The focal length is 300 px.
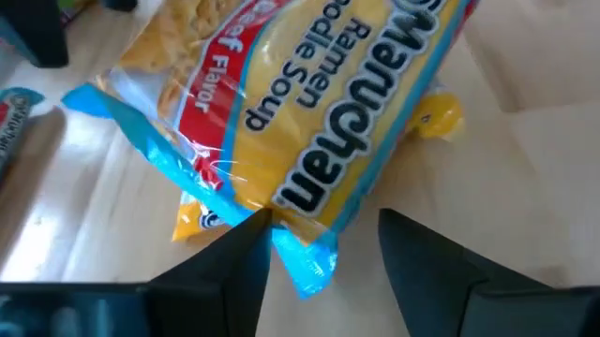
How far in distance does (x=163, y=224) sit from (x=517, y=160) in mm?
167

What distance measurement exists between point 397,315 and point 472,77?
0.415 feet

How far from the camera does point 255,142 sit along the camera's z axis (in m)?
0.10

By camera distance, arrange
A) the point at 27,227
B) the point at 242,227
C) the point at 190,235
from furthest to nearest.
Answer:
1. the point at 27,227
2. the point at 190,235
3. the point at 242,227

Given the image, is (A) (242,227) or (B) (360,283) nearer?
(A) (242,227)

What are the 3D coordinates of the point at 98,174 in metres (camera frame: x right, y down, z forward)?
(-0.121, 0.002, 0.180)

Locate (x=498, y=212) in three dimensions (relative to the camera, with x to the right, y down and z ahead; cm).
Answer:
(7.8, 1.6, 12.0)

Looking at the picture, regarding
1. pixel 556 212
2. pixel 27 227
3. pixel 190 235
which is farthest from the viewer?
pixel 27 227

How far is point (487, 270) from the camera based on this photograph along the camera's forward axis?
0.07m

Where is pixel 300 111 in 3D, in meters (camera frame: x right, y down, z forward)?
(-0.001, -0.019, 0.096)

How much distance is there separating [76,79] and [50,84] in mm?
25

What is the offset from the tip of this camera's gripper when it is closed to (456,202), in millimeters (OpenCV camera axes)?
(54, -6, 17)

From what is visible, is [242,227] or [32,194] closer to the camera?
[242,227]

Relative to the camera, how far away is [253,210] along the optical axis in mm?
100

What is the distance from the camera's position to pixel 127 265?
0.14 meters

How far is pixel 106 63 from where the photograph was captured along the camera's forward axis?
246 millimetres

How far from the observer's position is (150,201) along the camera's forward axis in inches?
6.32

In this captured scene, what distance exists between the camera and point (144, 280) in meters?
0.14

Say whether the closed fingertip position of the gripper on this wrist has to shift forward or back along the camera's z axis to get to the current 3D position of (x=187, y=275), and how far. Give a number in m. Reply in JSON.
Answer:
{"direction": "back", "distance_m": 0.050}

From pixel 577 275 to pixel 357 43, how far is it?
0.360 ft

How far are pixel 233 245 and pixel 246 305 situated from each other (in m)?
0.01

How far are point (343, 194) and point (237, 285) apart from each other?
0.04 metres

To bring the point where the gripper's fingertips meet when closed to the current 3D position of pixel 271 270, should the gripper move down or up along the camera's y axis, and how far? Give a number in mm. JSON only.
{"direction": "down", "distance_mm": 23}

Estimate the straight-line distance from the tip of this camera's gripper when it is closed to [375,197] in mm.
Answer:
35

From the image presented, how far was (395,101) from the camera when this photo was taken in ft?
0.32

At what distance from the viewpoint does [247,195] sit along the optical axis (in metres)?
0.10

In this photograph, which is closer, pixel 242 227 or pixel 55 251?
pixel 242 227
